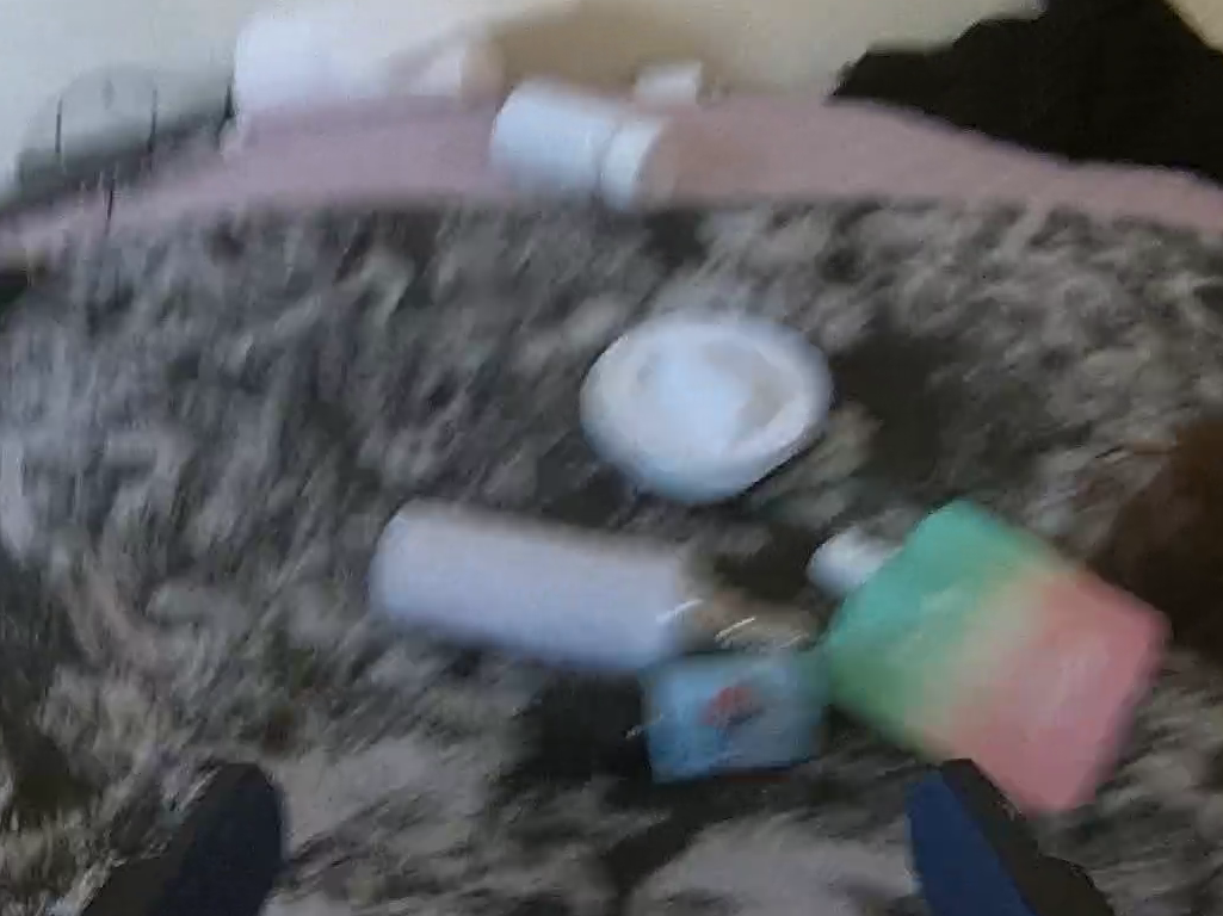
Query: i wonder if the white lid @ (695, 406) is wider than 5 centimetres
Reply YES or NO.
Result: YES.
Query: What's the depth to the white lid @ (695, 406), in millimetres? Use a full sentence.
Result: In camera coordinates, the white lid @ (695, 406) has a depth of 214 millimetres.
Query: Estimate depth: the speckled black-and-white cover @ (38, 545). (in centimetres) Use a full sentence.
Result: The range from the camera to the speckled black-and-white cover @ (38, 545) is 22.1 centimetres.
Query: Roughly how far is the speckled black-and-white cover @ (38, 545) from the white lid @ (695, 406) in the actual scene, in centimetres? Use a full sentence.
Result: The direct distance between the speckled black-and-white cover @ (38, 545) and the white lid @ (695, 406) works out to 21.6 centimetres.
